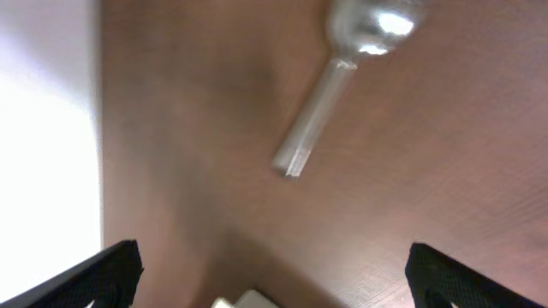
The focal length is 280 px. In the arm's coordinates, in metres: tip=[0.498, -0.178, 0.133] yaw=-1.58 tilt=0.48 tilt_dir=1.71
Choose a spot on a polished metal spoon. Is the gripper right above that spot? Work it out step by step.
Polished metal spoon: at (372, 24)
Where the gripper would land: (359, 121)
Offset right in the image ≈ -0.002 m
Offset up in the image ≈ 0.065 m
Image right, in the arm's axes = (cos(yaw), sin(yaw)) = (cos(-1.58), sin(-1.58)) = (-0.009, -1.000)
Image up, in the arm's axes = (-sin(yaw), cos(yaw)) = (1.000, -0.009)
Move = offset right × image right + offset up × image up = -0.002 × (-0.009, -1.000) + 0.065 × (1.000, -0.009) = (0.065, 0.001) m
Target = tip + move = (0.498, -0.178) + (0.065, 0.001) = (0.563, -0.177) m
Length of the move = √(0.065² + 0.001²) = 0.065 m
Lined up (within 0.02 m)? 0.065 ≥ 0.02, so no
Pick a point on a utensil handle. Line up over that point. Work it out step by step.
Utensil handle: at (294, 152)
Where the gripper would land: (359, 121)
Offset right in the image ≈ -0.050 m
Offset up in the image ≈ -0.038 m
Image right, in the arm's axes = (cos(yaw), sin(yaw)) = (cos(-1.58), sin(-1.58)) = (-0.009, -1.000)
Image up, in the arm's axes = (-sin(yaw), cos(yaw)) = (1.000, -0.009)
Move = offset right × image right + offset up × image up = -0.050 × (-0.009, -1.000) + (-0.038) × (1.000, -0.009) = (-0.038, 0.050) m
Target = tip + move = (0.498, -0.178) + (-0.038, 0.050) = (0.460, -0.128) m
Length of the move = √((-0.038)² + 0.050²) = 0.063 m
Lined up before the move (within 0.02 m)? 0.063 ≥ 0.02, so no
